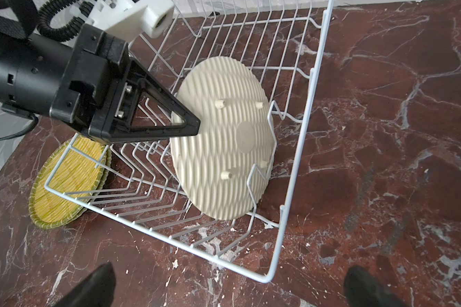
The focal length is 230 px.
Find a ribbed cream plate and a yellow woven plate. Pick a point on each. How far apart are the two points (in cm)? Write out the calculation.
Ribbed cream plate: pixel (222, 93), depth ≈ 25.3 cm
Yellow woven plate: pixel (52, 210), depth ≈ 42.9 cm
Offset across the image ≈ 36.0 cm
Depth offset = 42.9 − 25.3 = 17.6 cm
Total distance = √(offset across the image² + depth offset²) = √(36.0² + 17.6²) = 40.1 cm
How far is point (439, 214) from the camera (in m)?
0.252
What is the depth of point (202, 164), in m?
0.236
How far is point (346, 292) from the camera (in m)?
0.095
